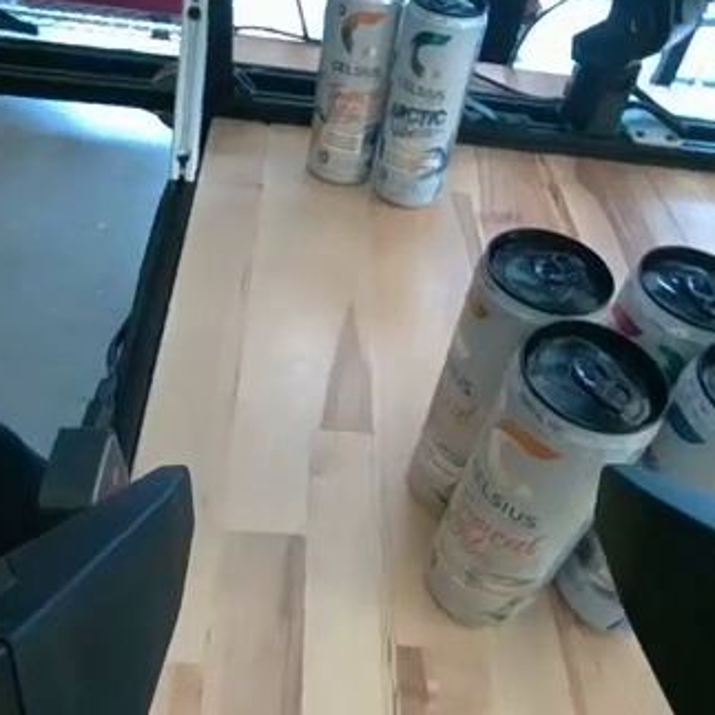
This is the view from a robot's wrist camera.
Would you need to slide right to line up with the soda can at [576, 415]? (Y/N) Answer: Y
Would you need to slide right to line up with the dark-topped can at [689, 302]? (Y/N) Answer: Y
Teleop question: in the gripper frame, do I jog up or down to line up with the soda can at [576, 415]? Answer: down
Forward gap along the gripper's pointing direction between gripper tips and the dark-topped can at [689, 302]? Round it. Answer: about 0.19 m
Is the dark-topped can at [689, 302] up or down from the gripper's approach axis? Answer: down
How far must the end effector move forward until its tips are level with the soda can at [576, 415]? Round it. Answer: about 0.13 m
